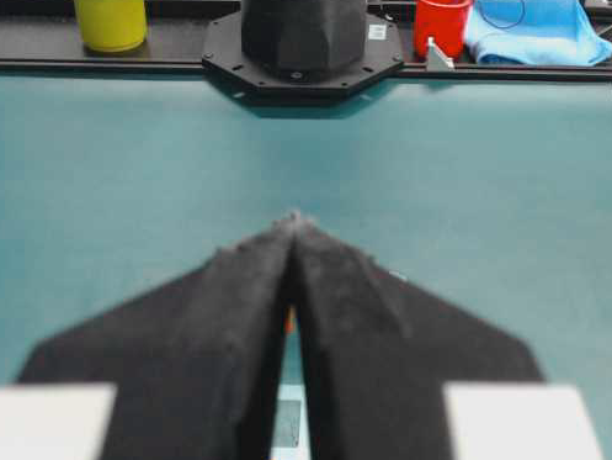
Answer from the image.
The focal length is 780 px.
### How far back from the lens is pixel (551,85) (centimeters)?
68.1 cm.

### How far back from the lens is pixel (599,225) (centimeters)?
51.6 cm.

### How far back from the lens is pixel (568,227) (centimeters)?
51.3 cm.

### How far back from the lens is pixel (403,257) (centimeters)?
48.3 cm.

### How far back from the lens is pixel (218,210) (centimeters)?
52.0 cm.

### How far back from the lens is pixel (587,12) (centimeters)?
81.5 cm.

